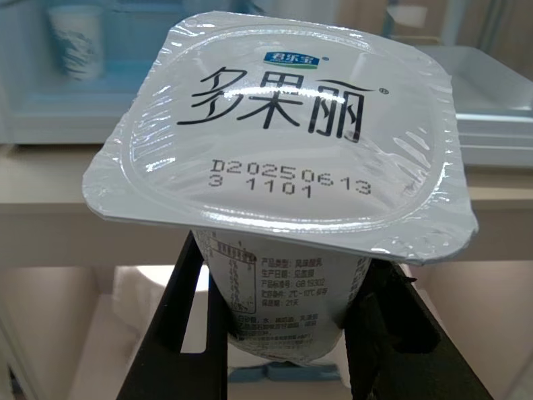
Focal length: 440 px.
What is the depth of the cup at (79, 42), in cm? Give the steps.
Actual size ≈ 6.1 cm
Edges: (58, 43), (102, 42)
Size in the image = √((102 - 58)² + (43 - 42)²) = 44 px
Depth = focal length · actual size / size in the image = 440 · 6.1 / 44 = 61.0 cm
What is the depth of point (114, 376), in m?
0.89
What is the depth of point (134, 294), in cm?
82.5
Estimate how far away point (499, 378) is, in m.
0.84
